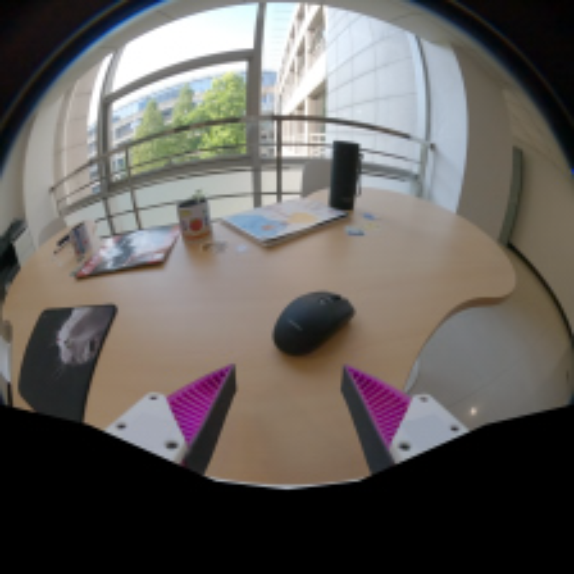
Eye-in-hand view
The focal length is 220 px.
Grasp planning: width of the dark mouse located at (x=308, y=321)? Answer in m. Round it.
0.06 meters
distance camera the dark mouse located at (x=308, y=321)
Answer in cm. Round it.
23 centimeters
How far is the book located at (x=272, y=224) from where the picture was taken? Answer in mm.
495 millimeters
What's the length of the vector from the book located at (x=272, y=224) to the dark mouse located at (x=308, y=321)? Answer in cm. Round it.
32 centimeters
